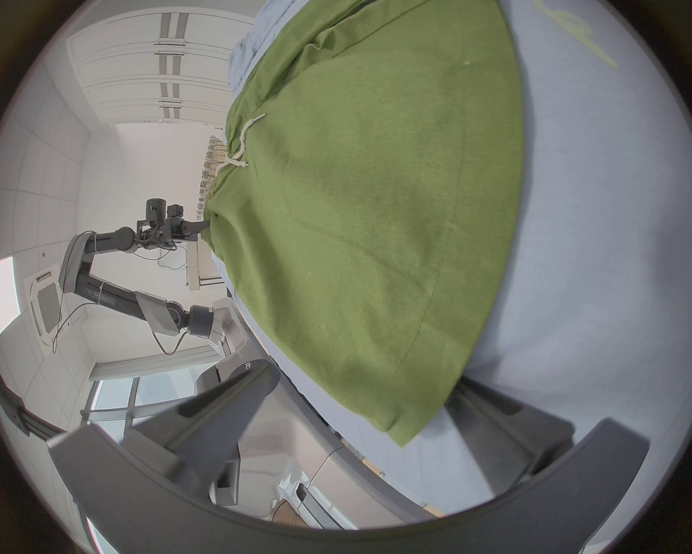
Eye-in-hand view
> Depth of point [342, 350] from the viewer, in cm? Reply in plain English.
The camera is separated from point [342, 350] by 10.1 cm.
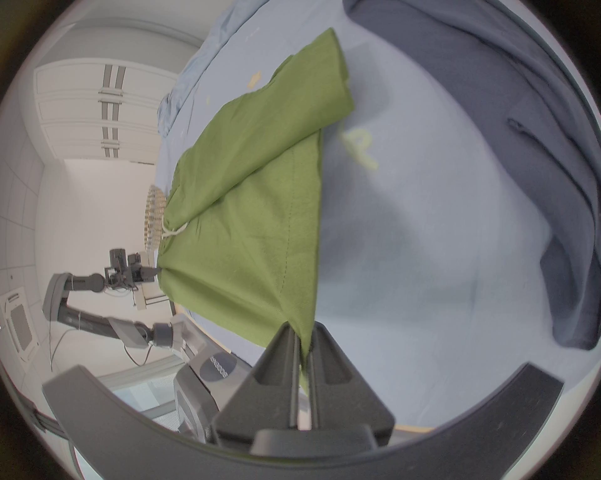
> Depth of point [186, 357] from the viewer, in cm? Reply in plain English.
The camera is separated from point [186, 357] by 35.1 cm.
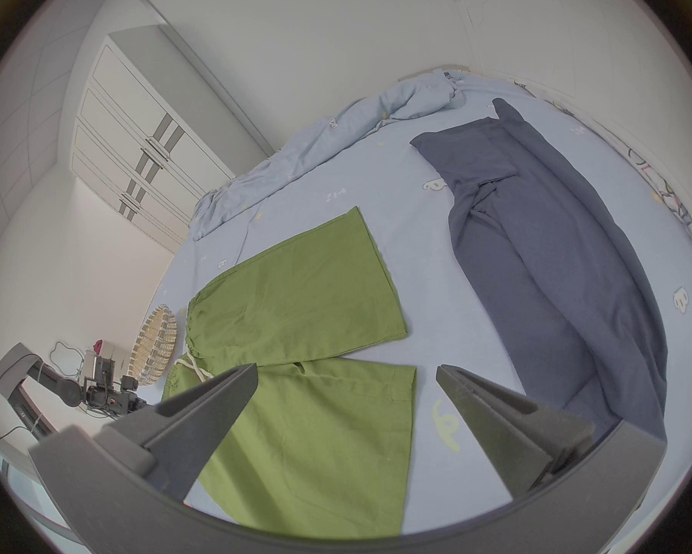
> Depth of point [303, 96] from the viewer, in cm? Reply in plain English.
The camera is separated from point [303, 96] by 108.3 cm.
